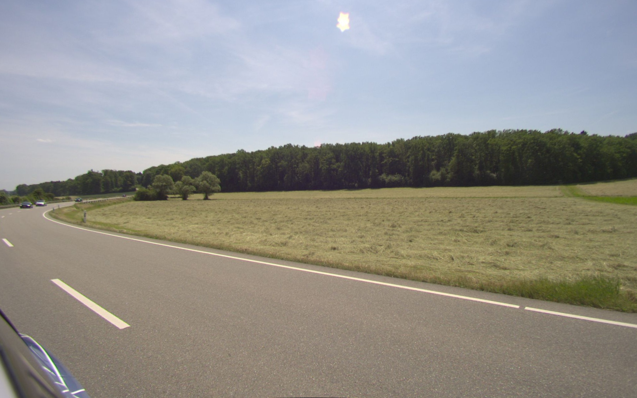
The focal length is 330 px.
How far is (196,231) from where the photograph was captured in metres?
26.8

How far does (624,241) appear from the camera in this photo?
14.9m

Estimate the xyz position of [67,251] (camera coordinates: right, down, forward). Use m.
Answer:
(-8.12, 1.72, 10.93)

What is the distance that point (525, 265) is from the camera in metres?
10.9

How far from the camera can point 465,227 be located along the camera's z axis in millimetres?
23248

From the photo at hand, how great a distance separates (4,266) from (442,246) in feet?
52.0

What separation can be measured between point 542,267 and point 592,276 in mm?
1641

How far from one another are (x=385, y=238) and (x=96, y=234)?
609 inches

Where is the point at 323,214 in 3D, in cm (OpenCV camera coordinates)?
(137, 215, 4547)

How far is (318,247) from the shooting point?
16.4 m

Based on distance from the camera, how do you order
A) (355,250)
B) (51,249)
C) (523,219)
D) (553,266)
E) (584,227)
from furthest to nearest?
1. (523,219)
2. (584,227)
3. (355,250)
4. (51,249)
5. (553,266)

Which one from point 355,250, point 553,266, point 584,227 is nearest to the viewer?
point 553,266

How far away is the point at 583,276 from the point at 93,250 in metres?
15.2

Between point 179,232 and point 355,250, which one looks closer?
point 355,250

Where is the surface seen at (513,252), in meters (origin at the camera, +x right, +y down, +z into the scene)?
(7.89, 2.09, 13.07)

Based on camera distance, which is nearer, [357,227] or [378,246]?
[378,246]

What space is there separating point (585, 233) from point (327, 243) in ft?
45.0

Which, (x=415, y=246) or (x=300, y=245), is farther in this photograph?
(x=300, y=245)

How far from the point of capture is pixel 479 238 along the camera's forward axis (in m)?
18.0

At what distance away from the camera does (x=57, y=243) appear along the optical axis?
43.7 ft

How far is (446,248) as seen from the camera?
1470cm

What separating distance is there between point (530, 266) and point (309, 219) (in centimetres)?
2532

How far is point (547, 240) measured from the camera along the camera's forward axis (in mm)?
14123
